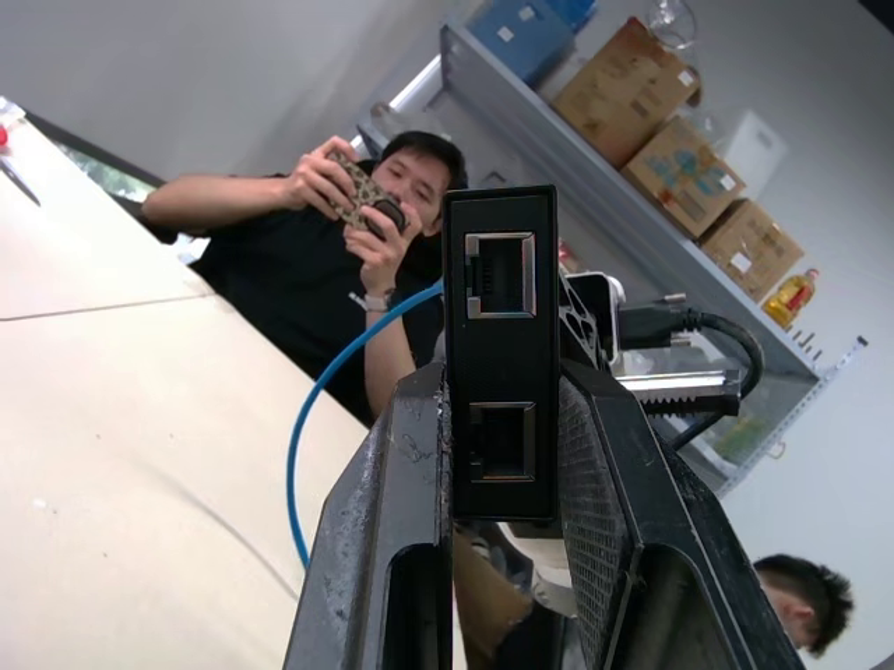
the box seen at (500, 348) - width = 1.9 cm.
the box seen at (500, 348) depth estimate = 9.3 cm.
